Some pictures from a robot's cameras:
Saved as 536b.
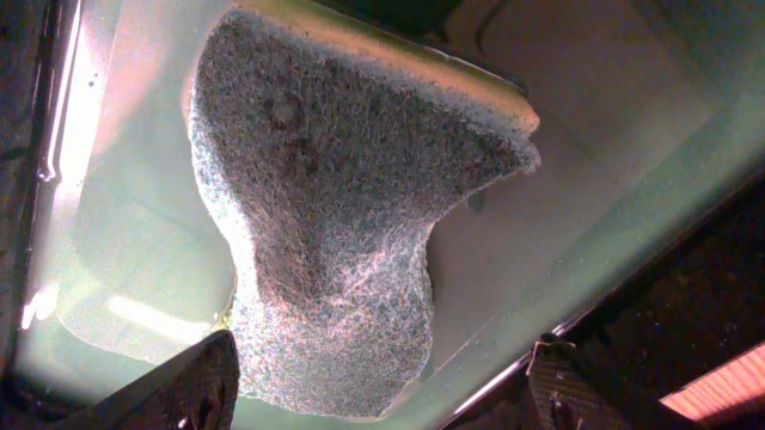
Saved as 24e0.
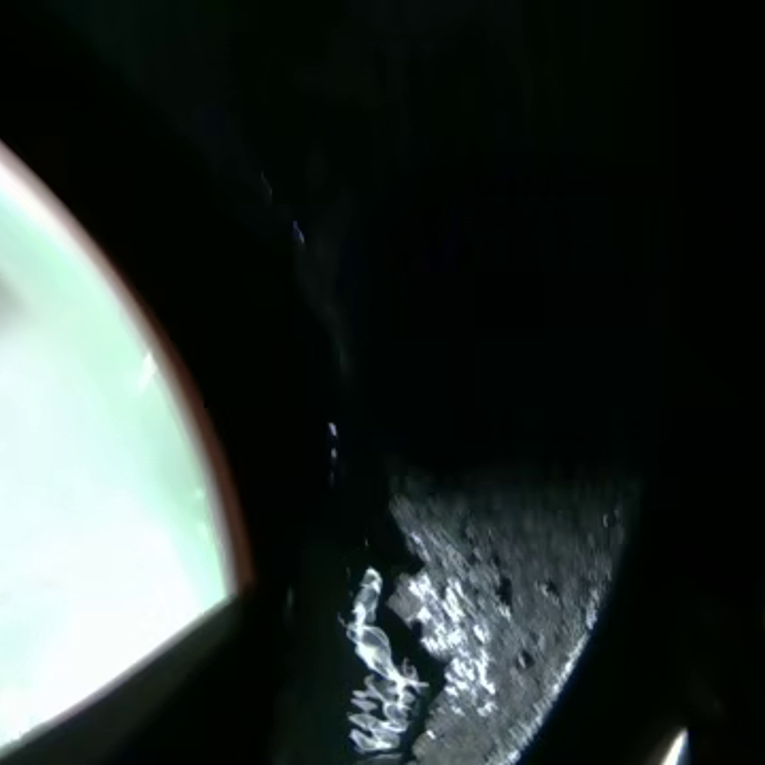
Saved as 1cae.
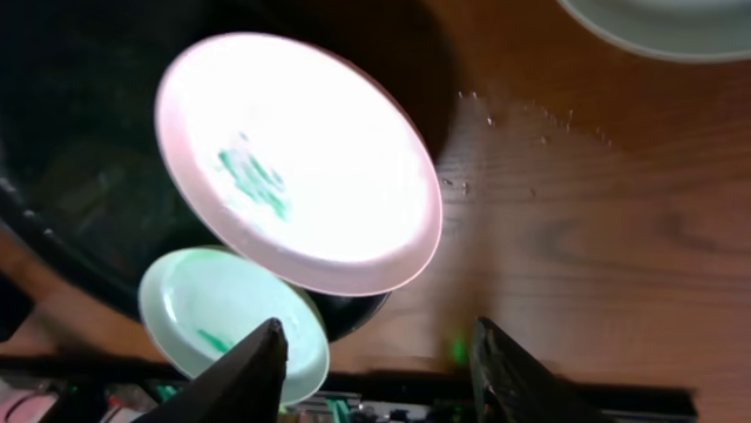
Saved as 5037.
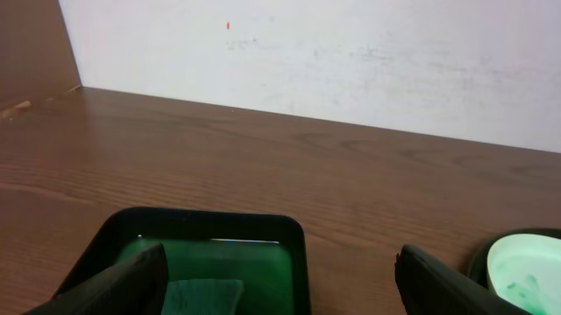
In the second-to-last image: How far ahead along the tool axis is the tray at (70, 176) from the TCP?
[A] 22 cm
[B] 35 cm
A
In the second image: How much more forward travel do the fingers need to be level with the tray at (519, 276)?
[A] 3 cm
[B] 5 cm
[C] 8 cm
A
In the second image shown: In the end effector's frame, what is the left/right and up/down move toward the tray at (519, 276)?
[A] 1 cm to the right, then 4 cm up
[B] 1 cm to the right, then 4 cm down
A
